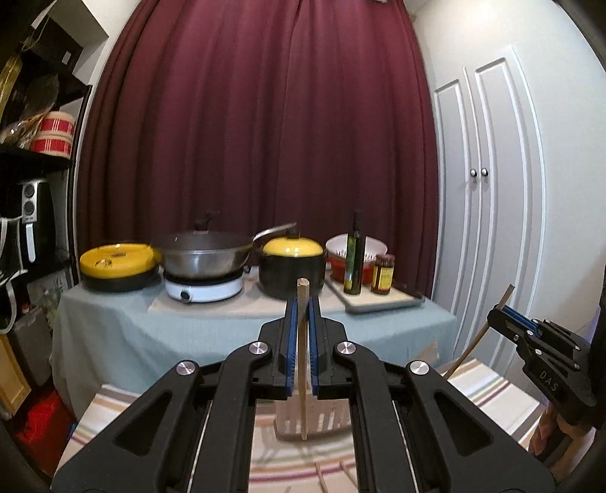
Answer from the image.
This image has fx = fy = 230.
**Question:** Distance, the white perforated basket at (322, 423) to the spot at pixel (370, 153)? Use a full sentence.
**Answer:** The distance separating the white perforated basket at (322, 423) and the spot at pixel (370, 153) is roughly 1078 millimeters.

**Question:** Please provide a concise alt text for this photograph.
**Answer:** Black robotic grippers hold thin wooden sticks in front of a table of cookware and a dark red curtain.

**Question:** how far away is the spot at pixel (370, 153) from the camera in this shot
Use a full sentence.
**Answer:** From the look of it, the spot at pixel (370, 153) is 1033 millimeters from the camera.

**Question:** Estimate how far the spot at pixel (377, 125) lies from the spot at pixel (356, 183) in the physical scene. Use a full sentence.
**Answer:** The Euclidean distance from the spot at pixel (356, 183) to the spot at pixel (377, 125) measures 324 millimeters.

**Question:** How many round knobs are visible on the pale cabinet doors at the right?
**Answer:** Two knobs.

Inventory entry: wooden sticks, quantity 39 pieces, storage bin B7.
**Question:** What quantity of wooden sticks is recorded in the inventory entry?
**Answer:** 39 pieces.

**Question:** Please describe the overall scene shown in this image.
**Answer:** The image shows an indoor area with cookware and bottles arranged on a cloth-covered surface in front of a dark red curtain. Black robotic grippers are in the foreground above a striped cloth, with dark shelving on the left and pale cabinet doors on the right.

